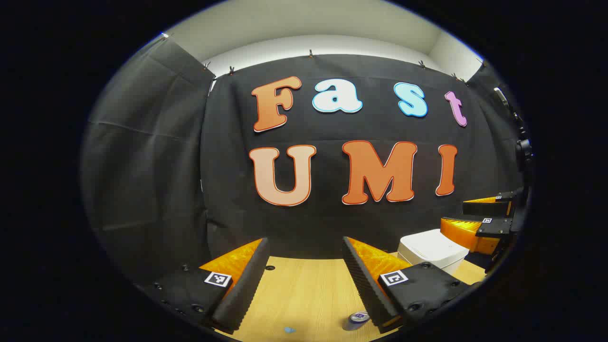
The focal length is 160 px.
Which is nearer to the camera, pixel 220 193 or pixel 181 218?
pixel 181 218

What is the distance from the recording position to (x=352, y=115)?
1.999 ft

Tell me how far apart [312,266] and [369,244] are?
0.287 meters

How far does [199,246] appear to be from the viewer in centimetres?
53.1

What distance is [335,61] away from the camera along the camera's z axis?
24.70 inches

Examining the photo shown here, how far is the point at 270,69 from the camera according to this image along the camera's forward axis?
699 millimetres

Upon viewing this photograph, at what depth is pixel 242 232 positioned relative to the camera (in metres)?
0.658

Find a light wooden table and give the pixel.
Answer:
[304,294]

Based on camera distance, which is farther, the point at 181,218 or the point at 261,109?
the point at 261,109

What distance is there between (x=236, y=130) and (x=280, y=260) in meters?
0.791

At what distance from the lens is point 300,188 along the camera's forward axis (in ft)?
2.095

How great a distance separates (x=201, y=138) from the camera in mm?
675

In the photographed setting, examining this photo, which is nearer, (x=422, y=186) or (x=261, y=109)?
(x=422, y=186)

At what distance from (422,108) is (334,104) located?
45.5 cm

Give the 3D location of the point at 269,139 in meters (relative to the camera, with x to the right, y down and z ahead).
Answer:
(-0.162, -0.173, 0.680)

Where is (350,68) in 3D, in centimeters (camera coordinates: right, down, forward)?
(25.8, -64.9, 61.1)

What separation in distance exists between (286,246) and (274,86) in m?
0.940

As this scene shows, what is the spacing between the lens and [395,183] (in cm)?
55.9
